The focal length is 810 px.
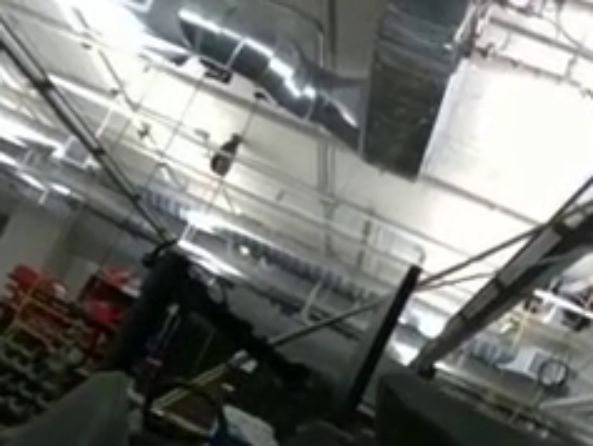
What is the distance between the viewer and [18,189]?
4.57 m

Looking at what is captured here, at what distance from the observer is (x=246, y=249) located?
4.88 meters

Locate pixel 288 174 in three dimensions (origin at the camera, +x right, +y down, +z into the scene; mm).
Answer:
(-63, -285, 4827)

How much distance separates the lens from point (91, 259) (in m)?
4.60

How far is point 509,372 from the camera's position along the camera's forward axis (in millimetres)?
4790

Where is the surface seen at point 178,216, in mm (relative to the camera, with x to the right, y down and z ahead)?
(-716, -37, 4813)

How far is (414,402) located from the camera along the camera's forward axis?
0.10m

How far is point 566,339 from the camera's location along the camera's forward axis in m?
4.75

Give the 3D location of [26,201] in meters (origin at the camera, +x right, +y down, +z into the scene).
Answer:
(-1.579, -0.127, 4.564)

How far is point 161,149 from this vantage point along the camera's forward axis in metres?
4.72

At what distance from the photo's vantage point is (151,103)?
468.4 centimetres

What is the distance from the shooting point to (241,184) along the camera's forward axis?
477.3 cm
